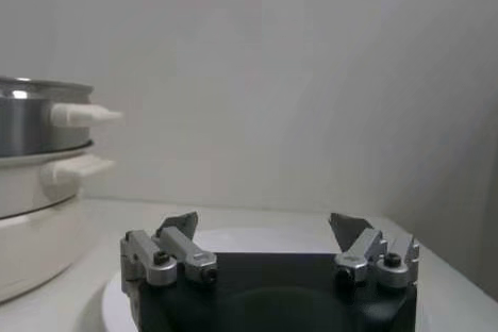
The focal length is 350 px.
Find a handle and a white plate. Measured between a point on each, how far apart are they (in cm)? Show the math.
Handle: at (70, 115), depth ≈ 35.3 cm
White plate: at (229, 239), depth ≈ 49.1 cm
Difference in the image plane ≈ 22.7 cm
Depth difference = 49.1 - 35.3 = 13.8 cm
Straight-line distance = sqrt(difference in the image plane^2 + depth difference^2) = sqrt(22.7^2 + 13.8^2) = 26.6 cm
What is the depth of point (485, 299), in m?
0.418
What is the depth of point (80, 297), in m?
0.367
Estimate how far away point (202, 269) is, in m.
0.140
